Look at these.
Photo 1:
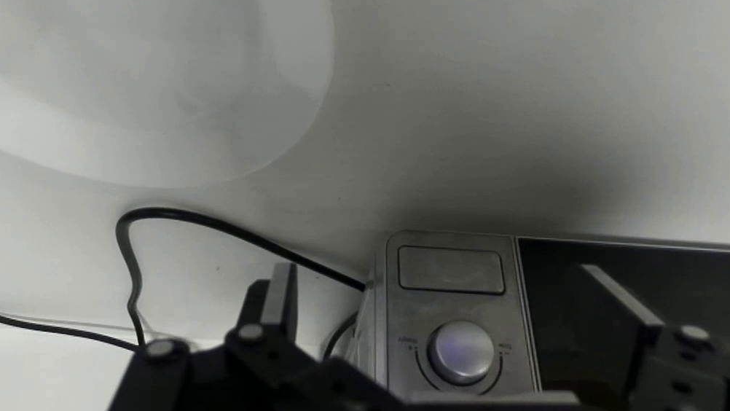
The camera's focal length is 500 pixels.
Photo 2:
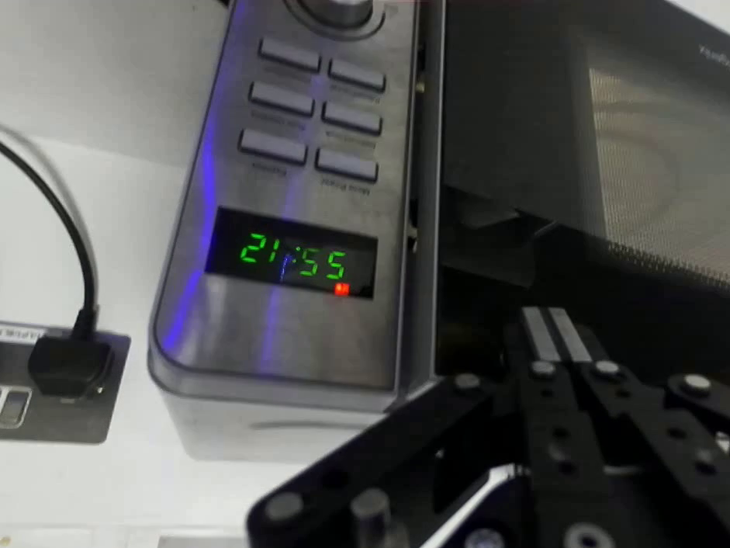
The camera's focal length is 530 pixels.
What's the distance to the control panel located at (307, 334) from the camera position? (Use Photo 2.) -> 173 mm
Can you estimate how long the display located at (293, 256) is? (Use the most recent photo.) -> 54 mm
